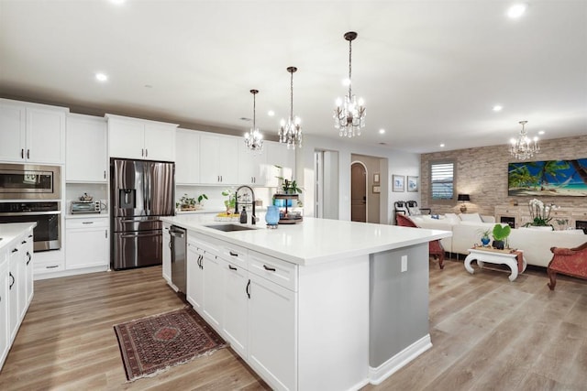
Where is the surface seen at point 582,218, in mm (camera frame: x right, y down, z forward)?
(7117, 564, 7230)

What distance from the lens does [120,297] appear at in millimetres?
3518

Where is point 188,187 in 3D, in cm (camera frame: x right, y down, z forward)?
(-215, -17, 602)

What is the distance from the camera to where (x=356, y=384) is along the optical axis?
1896 mm

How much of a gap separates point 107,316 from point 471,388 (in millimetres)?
3217

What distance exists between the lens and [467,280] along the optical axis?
4.20 metres

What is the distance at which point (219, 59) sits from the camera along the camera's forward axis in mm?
3172

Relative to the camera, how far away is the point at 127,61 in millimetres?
3209

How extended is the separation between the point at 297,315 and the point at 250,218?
1832 millimetres

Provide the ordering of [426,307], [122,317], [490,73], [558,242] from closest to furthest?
[426,307], [122,317], [490,73], [558,242]

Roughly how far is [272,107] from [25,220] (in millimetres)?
3883

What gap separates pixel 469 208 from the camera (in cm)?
945

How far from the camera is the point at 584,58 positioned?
3098mm

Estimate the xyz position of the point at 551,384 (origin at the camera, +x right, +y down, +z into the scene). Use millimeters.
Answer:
(1715, 1255, 1953)

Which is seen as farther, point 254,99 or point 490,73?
point 254,99

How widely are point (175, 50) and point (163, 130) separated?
2489 millimetres

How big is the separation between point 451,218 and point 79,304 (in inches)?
256

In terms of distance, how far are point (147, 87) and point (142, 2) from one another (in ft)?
6.43

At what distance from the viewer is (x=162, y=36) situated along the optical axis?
2697 millimetres

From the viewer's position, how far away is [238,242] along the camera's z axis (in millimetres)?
2078

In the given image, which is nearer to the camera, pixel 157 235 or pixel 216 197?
pixel 157 235

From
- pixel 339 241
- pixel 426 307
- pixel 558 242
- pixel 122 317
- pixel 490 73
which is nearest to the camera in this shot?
pixel 339 241

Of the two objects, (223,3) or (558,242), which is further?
(558,242)
